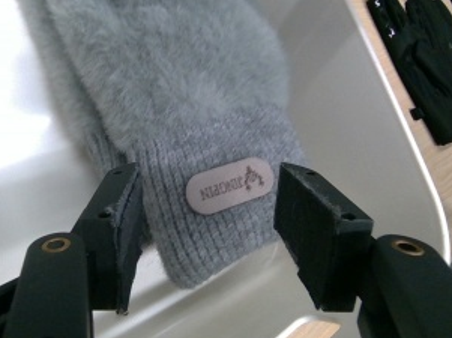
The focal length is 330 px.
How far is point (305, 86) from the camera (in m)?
0.18
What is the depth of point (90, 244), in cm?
7.1
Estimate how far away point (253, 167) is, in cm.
14.4
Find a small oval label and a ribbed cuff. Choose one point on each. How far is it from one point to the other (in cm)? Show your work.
Small oval label: at (230, 188), depth ≈ 14.1 cm
Ribbed cuff: at (216, 214), depth ≈ 14.0 cm
Difference in the image plane ≈ 1.2 cm
Depth difference = 14.1 − 14.0 = 0.1 cm
Total distance = √(difference in the image plane² + depth difference²) = √(1.2² + 0.1²) = 1.2 cm
